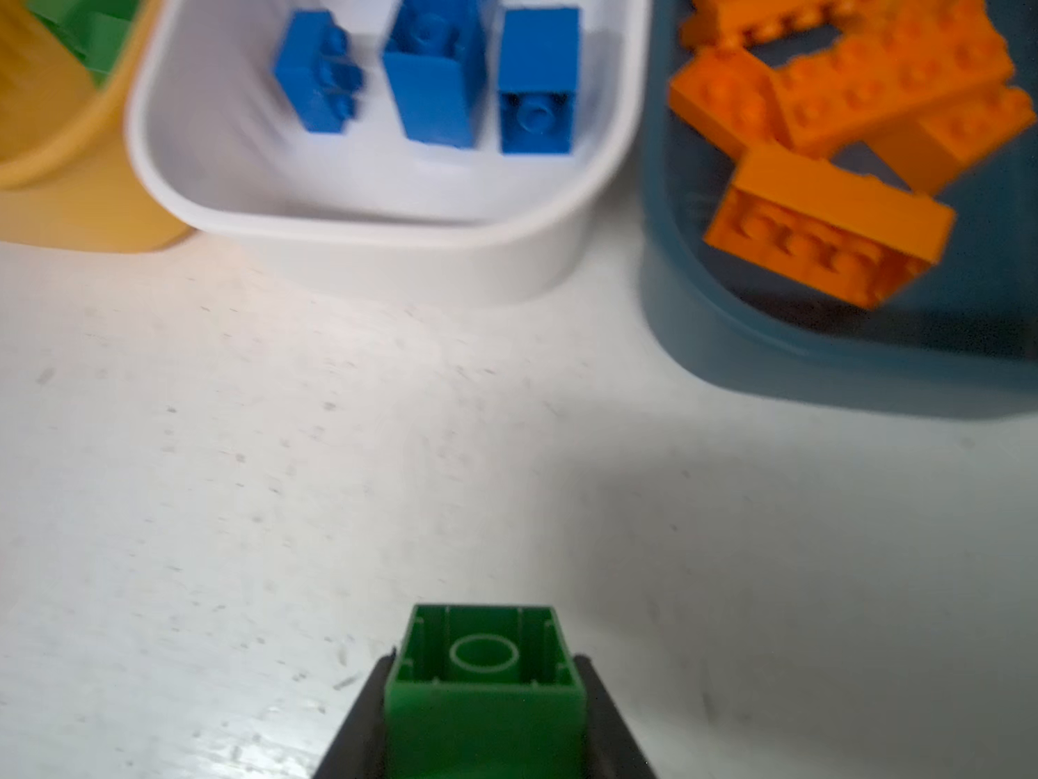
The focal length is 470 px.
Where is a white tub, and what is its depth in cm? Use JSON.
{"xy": [396, 248], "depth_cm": 13.1}
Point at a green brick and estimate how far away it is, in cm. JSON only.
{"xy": [483, 731], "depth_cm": 7.4}
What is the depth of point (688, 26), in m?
0.200
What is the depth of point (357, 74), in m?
0.217
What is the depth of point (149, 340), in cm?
20.9
